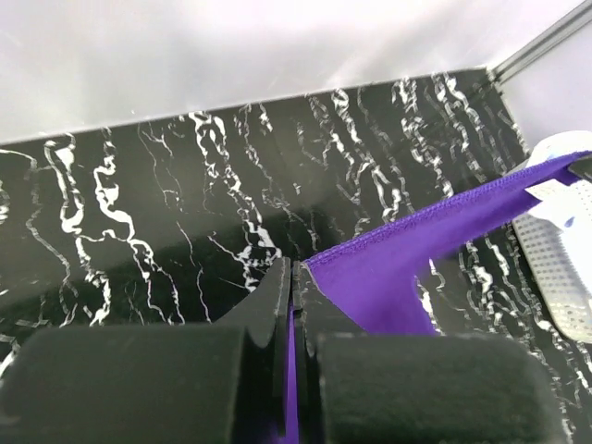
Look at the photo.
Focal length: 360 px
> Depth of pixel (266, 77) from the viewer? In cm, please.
44.7
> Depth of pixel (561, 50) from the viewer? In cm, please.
66.4
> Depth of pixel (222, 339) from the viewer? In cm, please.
3.5
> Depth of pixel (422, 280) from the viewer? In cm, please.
51.7
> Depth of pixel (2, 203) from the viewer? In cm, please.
35.2
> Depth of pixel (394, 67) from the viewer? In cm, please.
56.1
